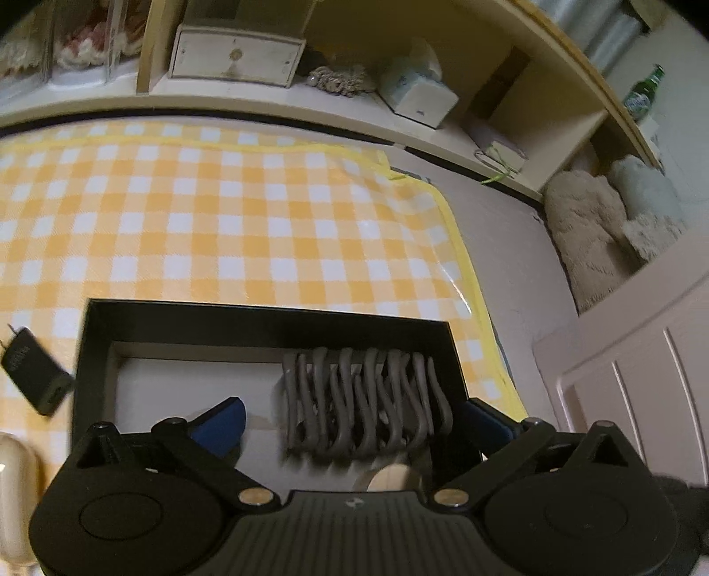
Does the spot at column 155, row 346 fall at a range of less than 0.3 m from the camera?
Yes.
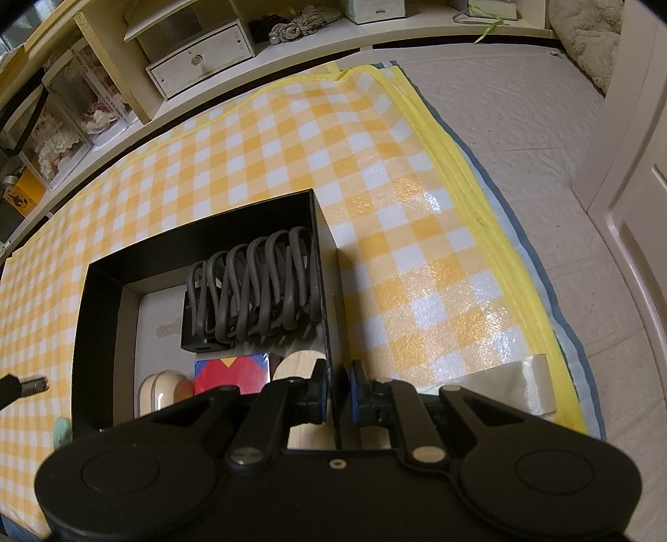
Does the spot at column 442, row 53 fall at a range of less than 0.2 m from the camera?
No.
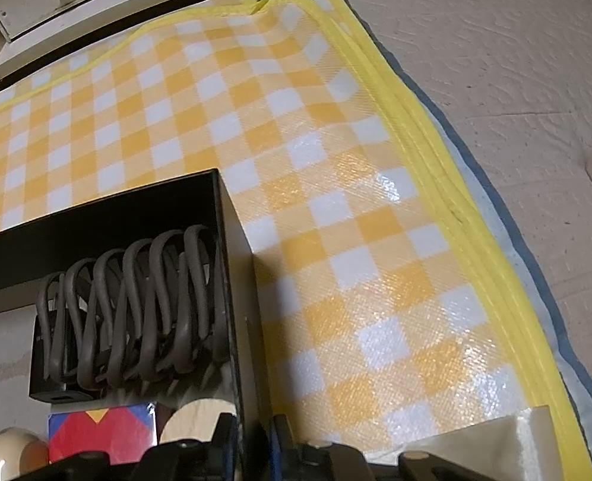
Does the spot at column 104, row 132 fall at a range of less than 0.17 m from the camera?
No.
